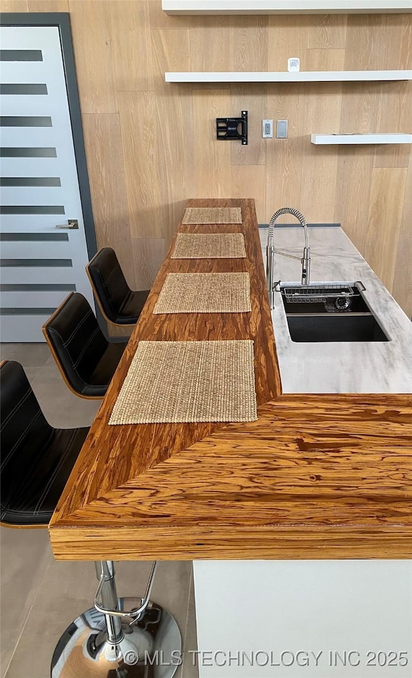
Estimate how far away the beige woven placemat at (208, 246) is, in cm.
251.2
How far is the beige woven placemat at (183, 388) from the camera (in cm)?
138.1
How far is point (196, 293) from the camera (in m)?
1.98
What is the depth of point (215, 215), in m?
3.01
